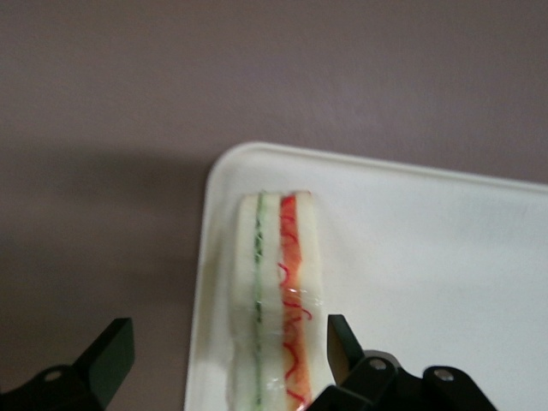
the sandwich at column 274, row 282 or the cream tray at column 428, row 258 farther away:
cream tray
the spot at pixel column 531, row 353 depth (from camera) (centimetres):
26.7
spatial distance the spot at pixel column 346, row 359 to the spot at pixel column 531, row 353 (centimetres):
24.5
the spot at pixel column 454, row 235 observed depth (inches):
9.7
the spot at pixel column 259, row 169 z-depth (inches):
9.1
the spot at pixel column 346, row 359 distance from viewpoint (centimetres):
11.5
